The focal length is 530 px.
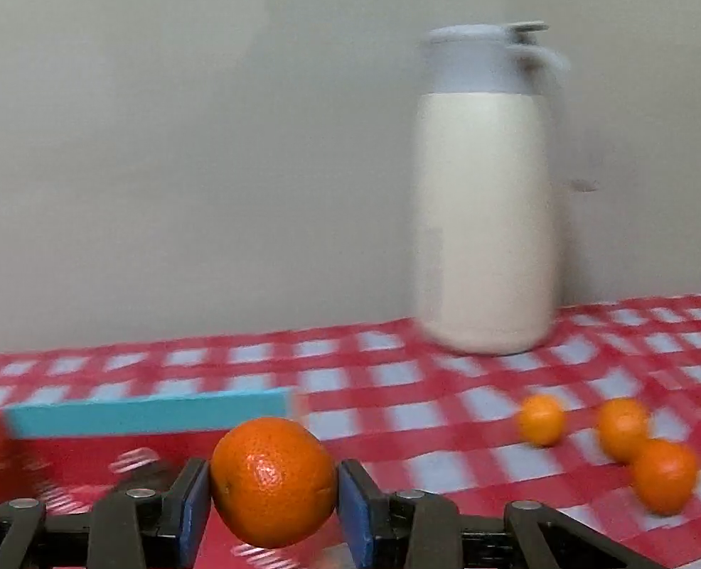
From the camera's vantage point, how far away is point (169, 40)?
44.7 centimetres

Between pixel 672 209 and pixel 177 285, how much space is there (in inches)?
23.00

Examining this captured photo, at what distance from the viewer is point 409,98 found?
49.5 centimetres

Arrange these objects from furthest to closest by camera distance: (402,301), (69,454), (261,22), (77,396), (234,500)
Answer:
(402,301) > (261,22) > (77,396) > (69,454) > (234,500)

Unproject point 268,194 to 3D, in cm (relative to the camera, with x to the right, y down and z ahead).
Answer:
(-7.7, -8.7, 50.1)

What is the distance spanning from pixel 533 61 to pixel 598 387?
247 millimetres

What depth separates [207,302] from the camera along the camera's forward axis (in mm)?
520

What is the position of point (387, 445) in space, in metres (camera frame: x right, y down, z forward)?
(0.024, 0.098, 0.315)

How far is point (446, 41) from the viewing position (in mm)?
382

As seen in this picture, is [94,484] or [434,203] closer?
[94,484]

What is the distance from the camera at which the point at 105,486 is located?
26.3 cm

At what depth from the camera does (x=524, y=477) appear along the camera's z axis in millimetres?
279

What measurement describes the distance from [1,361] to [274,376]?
0.283 metres

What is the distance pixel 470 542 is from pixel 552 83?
0.348 m

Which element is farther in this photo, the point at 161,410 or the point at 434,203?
the point at 434,203

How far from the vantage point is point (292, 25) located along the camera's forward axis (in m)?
0.461

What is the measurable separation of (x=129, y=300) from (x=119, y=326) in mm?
31

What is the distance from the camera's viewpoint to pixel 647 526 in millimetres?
228

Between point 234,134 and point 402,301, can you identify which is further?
point 402,301

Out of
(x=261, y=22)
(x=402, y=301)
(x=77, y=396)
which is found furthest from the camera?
(x=402, y=301)

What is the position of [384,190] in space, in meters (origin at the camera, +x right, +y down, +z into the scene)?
(0.035, -0.092, 0.516)

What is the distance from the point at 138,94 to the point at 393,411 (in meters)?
0.366

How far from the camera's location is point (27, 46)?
1.384ft
